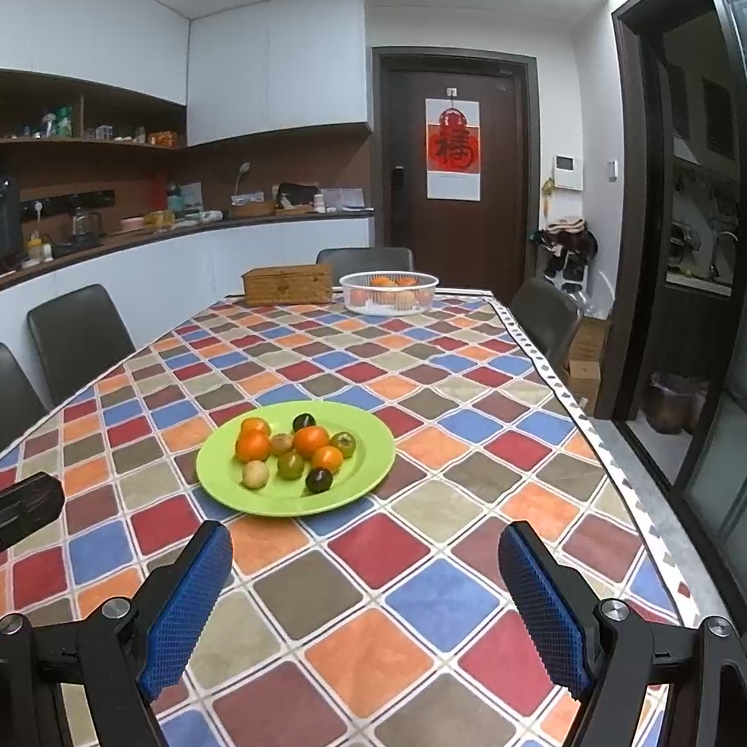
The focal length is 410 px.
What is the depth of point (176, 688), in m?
0.209
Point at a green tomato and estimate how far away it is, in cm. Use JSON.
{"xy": [343, 440], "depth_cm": 44.2}
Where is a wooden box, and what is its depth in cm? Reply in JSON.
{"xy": [280, 284], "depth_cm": 109.6}
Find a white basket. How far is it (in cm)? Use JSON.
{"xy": [368, 299], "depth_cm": 96.8}
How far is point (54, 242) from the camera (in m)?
1.291
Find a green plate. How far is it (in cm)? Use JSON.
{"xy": [360, 473], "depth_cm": 40.9}
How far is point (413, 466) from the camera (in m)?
0.440
